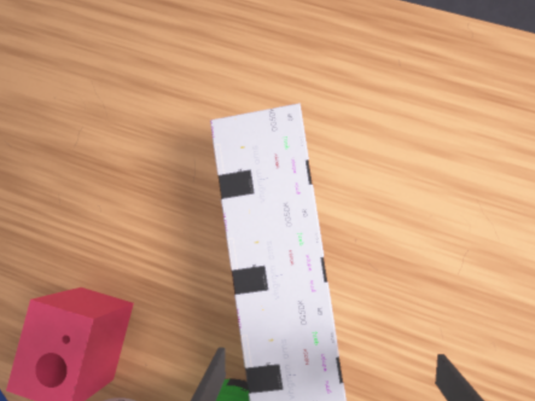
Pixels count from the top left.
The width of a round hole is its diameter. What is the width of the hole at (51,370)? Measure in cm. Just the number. 2.5
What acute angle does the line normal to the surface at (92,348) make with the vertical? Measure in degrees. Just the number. 89
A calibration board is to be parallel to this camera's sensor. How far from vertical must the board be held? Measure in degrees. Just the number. 78
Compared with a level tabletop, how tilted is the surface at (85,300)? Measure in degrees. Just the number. 90
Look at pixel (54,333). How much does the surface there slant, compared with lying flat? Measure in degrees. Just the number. 0
